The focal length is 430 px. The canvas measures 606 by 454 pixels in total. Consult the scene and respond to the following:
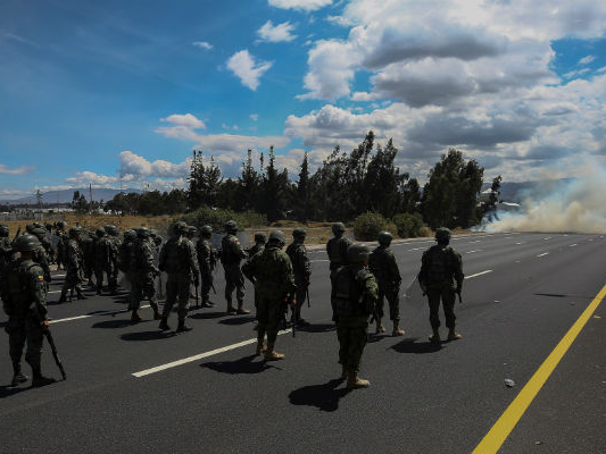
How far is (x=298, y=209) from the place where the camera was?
6580 cm

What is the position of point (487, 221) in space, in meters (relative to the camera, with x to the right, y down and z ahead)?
(27.89, -0.77, 63.91)

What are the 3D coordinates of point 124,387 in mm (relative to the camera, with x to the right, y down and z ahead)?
(-2130, 1924, 5186)

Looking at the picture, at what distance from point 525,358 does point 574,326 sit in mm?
2646

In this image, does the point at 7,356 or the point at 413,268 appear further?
the point at 413,268

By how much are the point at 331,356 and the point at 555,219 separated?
221 ft

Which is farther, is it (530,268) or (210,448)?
(530,268)

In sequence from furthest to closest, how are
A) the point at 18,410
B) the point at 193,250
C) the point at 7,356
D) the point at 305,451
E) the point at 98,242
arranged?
the point at 98,242
the point at 193,250
the point at 7,356
the point at 18,410
the point at 305,451

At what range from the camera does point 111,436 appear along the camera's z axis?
4.02 meters

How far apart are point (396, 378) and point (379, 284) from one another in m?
2.11

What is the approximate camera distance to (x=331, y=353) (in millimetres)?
6404

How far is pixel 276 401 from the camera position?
4749 millimetres

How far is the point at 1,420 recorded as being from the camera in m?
4.39

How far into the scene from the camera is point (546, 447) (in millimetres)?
3727

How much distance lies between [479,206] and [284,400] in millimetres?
66272

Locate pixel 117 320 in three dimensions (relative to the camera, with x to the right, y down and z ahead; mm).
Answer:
(-3674, 1864, 8618)

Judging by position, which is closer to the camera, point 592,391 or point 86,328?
point 592,391

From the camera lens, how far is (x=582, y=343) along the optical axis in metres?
6.88

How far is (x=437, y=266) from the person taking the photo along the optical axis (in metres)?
6.89

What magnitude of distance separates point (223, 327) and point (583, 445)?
5.86 meters

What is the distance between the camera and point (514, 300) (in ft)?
34.6

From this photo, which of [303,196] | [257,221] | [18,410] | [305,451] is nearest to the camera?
[305,451]

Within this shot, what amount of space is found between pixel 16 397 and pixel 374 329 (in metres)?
5.40
